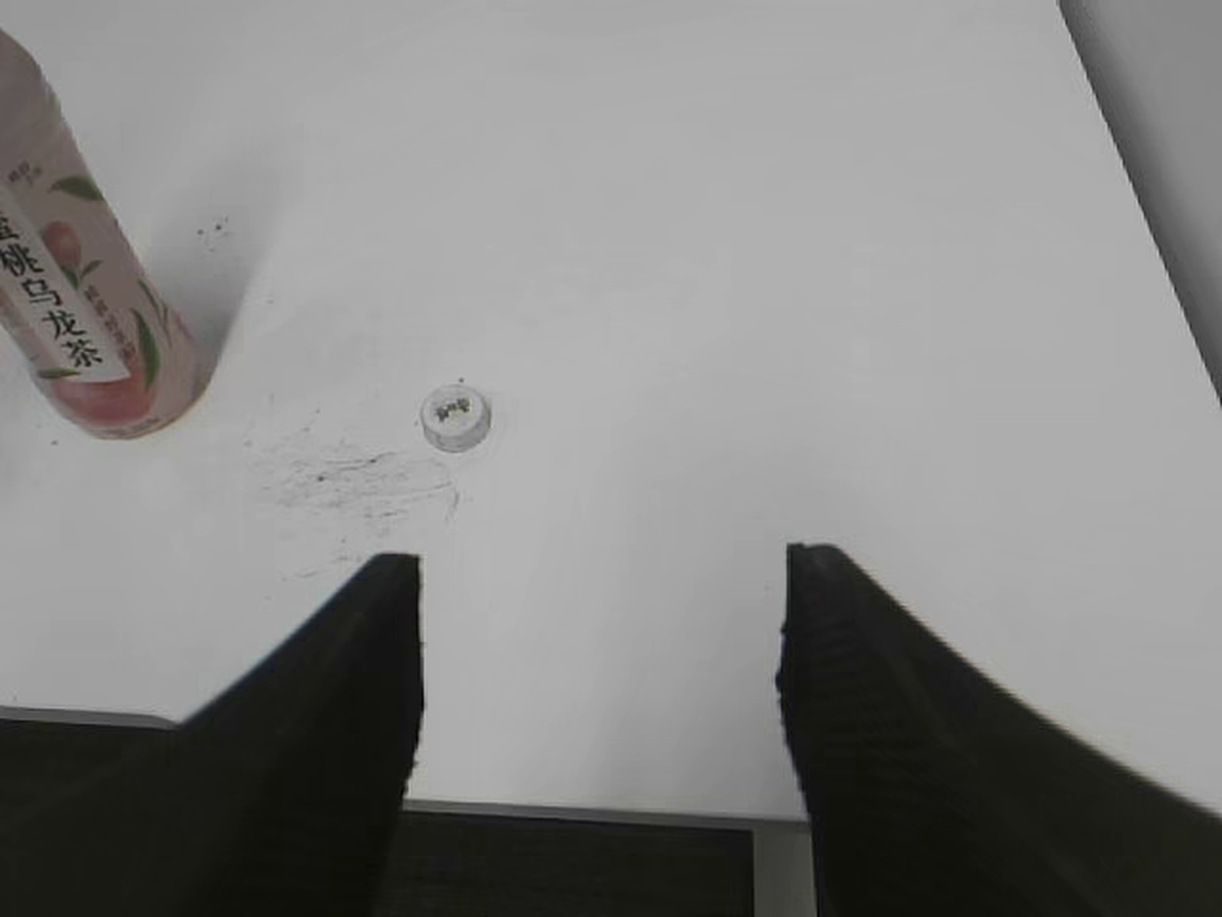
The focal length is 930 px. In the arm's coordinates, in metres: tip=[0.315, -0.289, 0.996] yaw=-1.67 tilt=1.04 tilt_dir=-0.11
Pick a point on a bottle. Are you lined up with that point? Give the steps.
Bottle: pixel (111, 354)
Spot straight below the gripper: (581, 910)
Offset right in the picture ≈ -0.195 m
Offset up in the picture ≈ 0.202 m
Picture right, in the arm's axes = (cos(yaw), sin(yaw)) = (cos(-1.67), sin(-1.67)) = (-0.099, -0.995)
Picture up, in the arm's axes = (-sin(yaw), cos(yaw)) = (0.995, -0.099)
Move = offset right * picture right + offset up * picture up = -0.195 * (-0.099, -0.995) + 0.202 * (0.995, -0.099) = (0.220, 0.174) m
Goal = tip + move = (0.315, -0.289) + (0.220, 0.174) = (0.535, -0.115) m
Length of the move = sqrt(0.220^2 + 0.174^2) = 0.280 m
Lined up (within 0.02 m)? 0.280 >= 0.02, so no
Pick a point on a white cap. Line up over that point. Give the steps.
White cap: pixel (455, 415)
Spot straight below the gripper: (581, 910)
Offset right in the picture ≈ -0.058 m
Offset up in the picture ≈ 0.198 m
Picture right, in the arm's axes = (cos(yaw), sin(yaw)) = (cos(-1.67), sin(-1.67)) = (-0.099, -0.995)
Picture up, in the arm's axes = (-sin(yaw), cos(yaw)) = (0.995, -0.099)
Move = offset right * picture right + offset up * picture up = -0.058 * (-0.099, -0.995) + 0.198 * (0.995, -0.099) = (0.203, 0.038) m
Goal = tip + move = (0.315, -0.289) + (0.203, 0.038) = (0.518, -0.251) m
Length of the move = sqrt(0.203^2 + 0.038^2) = 0.207 m
Lined up already (within 0.02 m)? 0.207 >= 0.02, so no
